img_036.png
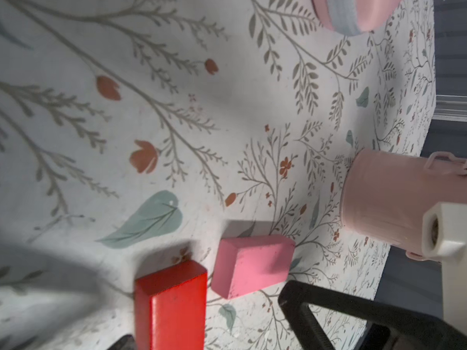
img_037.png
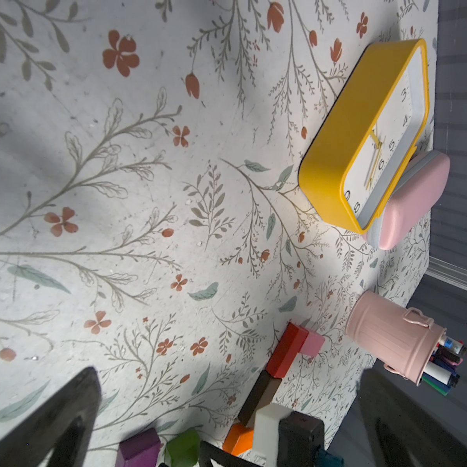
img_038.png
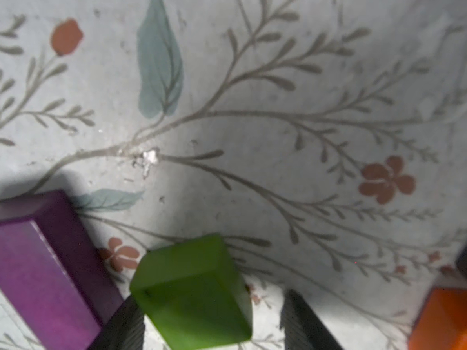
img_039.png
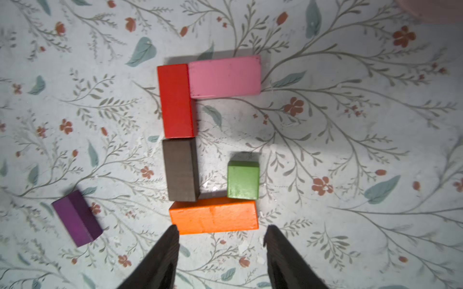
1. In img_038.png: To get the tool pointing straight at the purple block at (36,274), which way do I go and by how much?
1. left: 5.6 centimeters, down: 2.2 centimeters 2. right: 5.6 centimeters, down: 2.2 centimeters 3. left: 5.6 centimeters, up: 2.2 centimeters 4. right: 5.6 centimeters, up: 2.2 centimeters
3
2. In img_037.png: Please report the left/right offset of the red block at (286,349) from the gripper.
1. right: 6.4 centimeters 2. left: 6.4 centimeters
1
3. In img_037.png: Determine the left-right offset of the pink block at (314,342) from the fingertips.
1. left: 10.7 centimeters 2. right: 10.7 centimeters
2
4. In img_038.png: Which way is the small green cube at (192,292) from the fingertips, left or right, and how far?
left: 0.8 centimeters
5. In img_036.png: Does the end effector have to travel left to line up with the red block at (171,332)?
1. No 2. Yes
2
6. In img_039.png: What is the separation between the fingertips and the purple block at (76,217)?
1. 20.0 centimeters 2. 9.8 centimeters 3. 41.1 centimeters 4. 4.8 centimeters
1
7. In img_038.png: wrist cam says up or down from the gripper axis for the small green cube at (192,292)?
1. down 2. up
2
